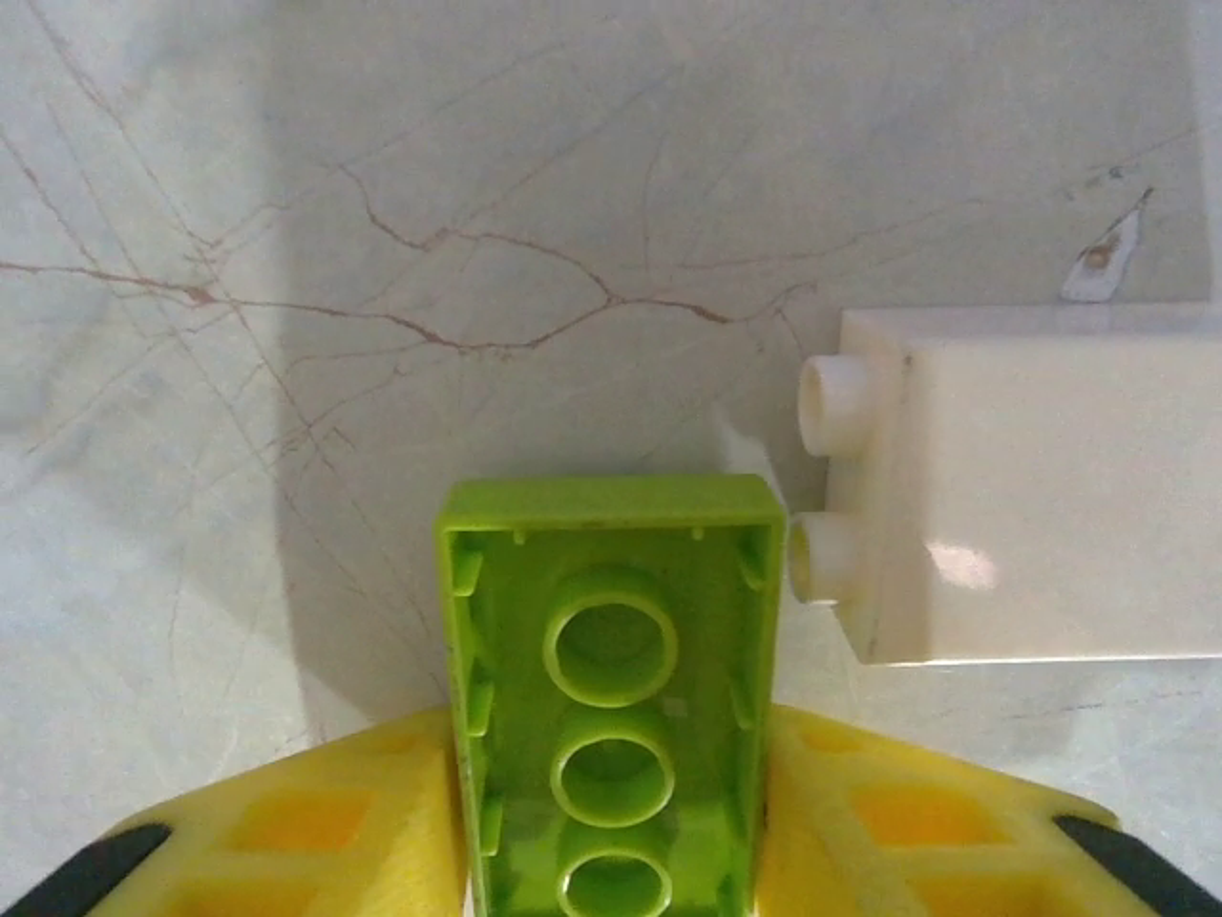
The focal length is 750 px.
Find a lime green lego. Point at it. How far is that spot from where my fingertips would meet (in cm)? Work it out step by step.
Where the fingertips would meet: pixel (606, 745), depth ≈ 9.3 cm
Lime green lego: pixel (613, 600), depth ≈ 7.5 cm
Forward = object depth − fingertip depth = 7.5 − 9.3 = -1.8 cm
Right of the fingertips ≈ 0.1 cm
Down from the fingertips ≈ -2.1 cm
Straight-line distance = √(forward² + right² + down²) = √((-1.8)² + 0.1² + (-2.1)²) = 2.8 cm
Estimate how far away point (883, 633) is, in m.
0.07
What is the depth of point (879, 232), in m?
0.07
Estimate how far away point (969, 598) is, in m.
0.07
